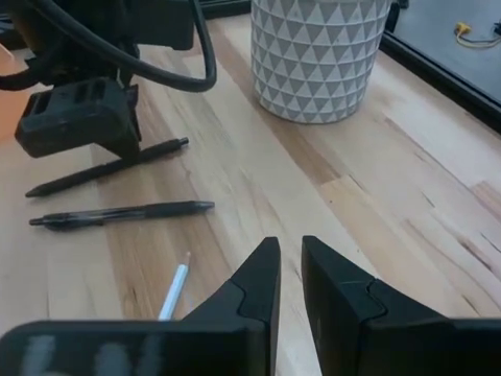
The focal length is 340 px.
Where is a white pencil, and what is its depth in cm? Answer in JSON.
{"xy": [181, 273], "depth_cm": 23.9}
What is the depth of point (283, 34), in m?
0.301
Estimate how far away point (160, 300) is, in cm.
23.0
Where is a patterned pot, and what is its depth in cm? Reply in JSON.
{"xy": [315, 36], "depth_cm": 29.1}
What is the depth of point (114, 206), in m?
0.283
